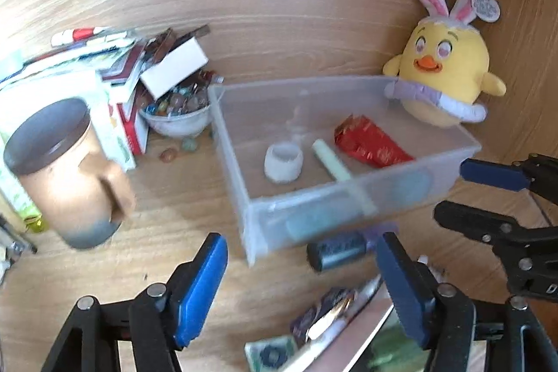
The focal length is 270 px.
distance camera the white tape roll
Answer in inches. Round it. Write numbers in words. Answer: Ten inches.
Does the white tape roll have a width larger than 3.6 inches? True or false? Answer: False.
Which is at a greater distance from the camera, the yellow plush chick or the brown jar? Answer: The yellow plush chick.
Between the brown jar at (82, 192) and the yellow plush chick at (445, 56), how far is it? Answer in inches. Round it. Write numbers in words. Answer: Seventeen inches.
